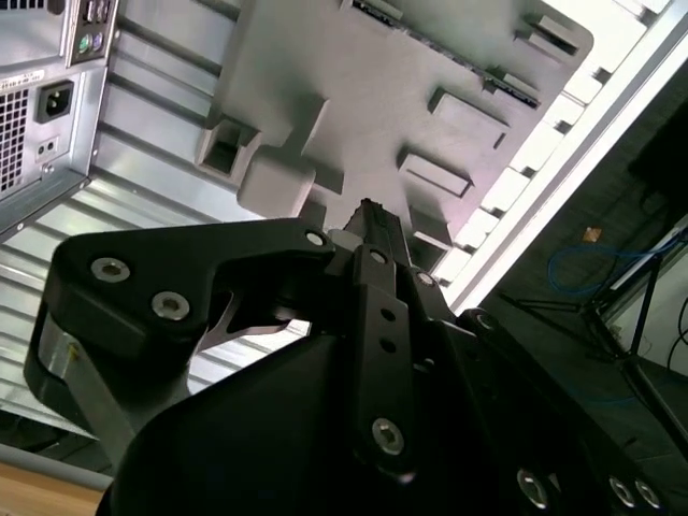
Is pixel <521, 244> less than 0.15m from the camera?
No
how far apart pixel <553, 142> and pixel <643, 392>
99.8cm
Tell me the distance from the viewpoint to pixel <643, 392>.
102.0cm
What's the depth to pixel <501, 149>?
31.4cm
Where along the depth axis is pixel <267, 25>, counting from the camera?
28.0cm
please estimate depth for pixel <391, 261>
13.0cm
